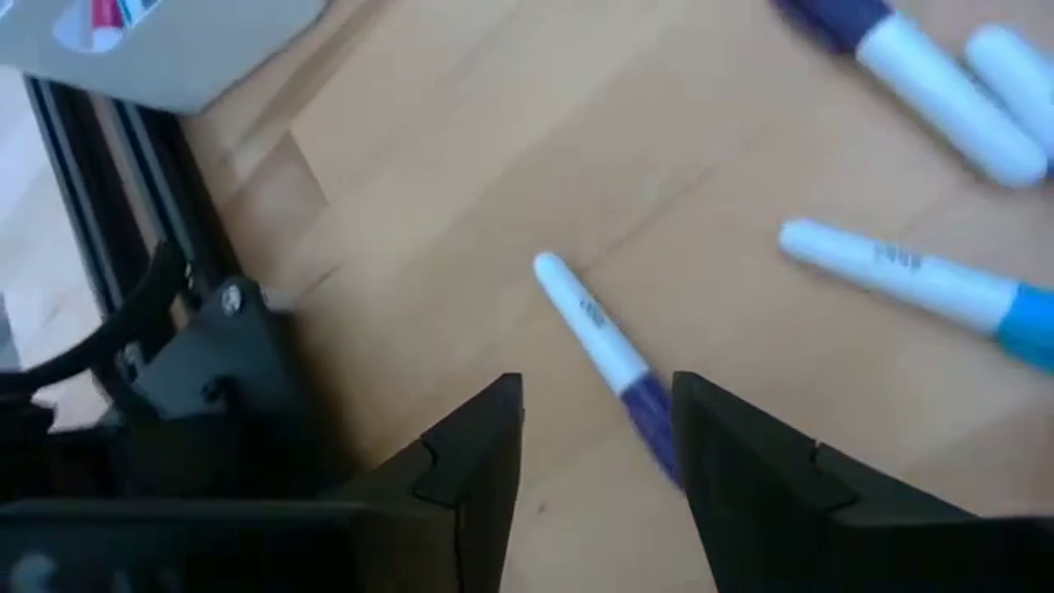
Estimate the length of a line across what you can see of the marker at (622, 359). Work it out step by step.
Actual span ≈ 1.3 cm
Edges: (601, 374), (635, 351)
Span in pixels = √((635 − 601)² + (374 − 351)²) = 41 px
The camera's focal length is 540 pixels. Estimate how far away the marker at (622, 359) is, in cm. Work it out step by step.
Depth = focal length × actual span / span in pixels = 540 × 1.3 / 41 = 17.1 cm
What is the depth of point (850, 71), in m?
0.150
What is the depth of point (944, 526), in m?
0.041
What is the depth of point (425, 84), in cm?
22.3
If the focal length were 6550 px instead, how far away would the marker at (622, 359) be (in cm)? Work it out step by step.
Depth = focal length × actual span / span in pixels = 6550 × 1.3 / 41 = 207.7 cm
